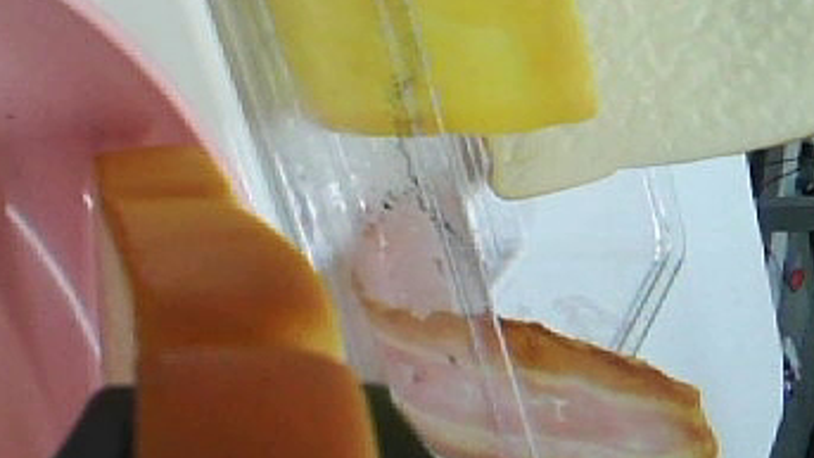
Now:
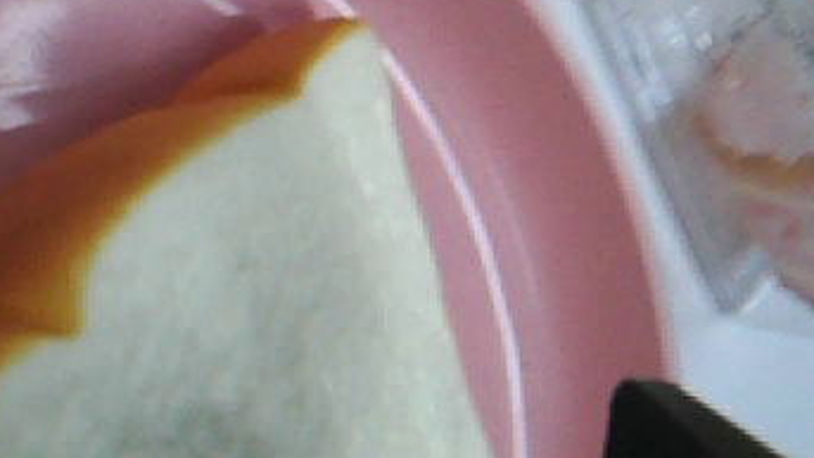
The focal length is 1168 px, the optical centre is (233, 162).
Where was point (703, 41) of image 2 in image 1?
[359, 207]
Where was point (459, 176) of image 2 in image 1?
hidden
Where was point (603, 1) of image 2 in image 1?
[282, 162]
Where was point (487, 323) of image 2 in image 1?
hidden
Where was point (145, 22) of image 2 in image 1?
out of view
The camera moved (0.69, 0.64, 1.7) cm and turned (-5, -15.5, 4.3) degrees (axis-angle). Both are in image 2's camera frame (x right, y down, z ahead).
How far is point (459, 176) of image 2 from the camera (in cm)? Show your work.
In image 1: hidden, so can't triangulate
Estimated depth ~ 20.3 cm
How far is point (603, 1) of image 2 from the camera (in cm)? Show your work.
In image 1: (282, 162)
Lens distortion: small
With the camera's turn undone = (282, 162) rotated by (5, 15.5, -4.3) degrees = (607, 40)
Shift in y = 40 - 1 = 39 px
Pixels from centre = 40 - 162 = -122 px
Depth = (focal length * move down - pixels from centre * move ahead) / shift = (1168 * 0.64 - (-122) * 1.7) / 39 = (747.52 - (-207.4)) / 39 = 954.92 / 39 = 24.5 cm
